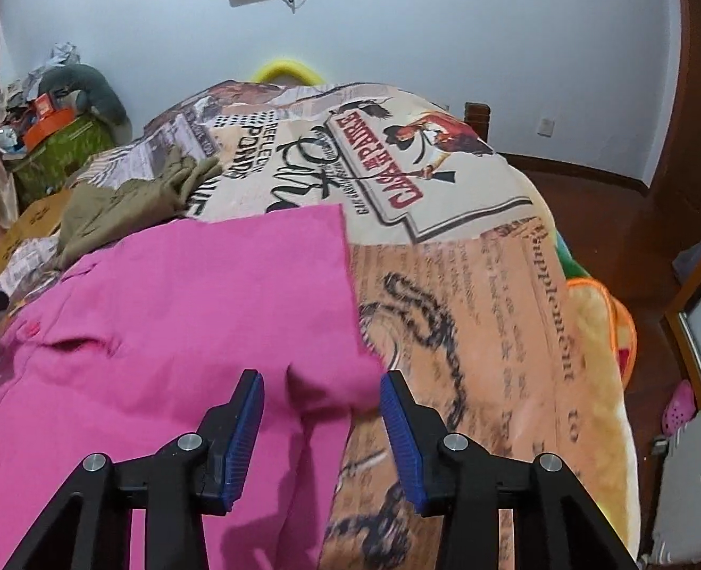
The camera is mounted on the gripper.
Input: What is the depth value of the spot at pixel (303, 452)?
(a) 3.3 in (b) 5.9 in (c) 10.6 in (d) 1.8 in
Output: b
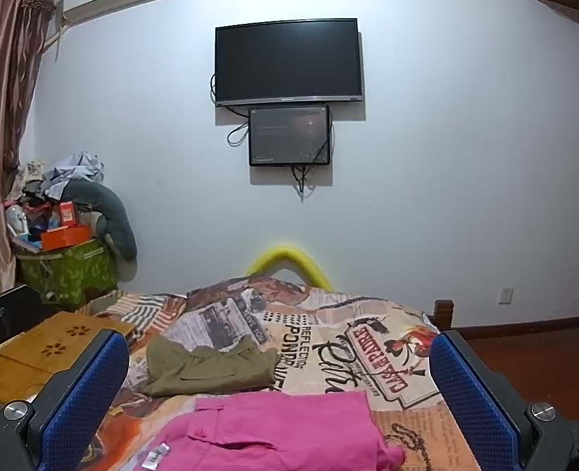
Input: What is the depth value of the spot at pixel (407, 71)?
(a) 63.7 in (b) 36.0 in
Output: a
